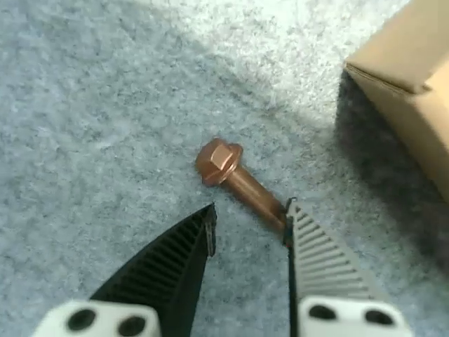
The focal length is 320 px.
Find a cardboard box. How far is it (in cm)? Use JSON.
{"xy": [400, 68], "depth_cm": 8.3}
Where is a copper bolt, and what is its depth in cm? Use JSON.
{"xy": [219, 168], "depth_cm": 12.2}
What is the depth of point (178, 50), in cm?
11.7
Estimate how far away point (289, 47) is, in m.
0.116
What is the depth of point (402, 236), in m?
0.146
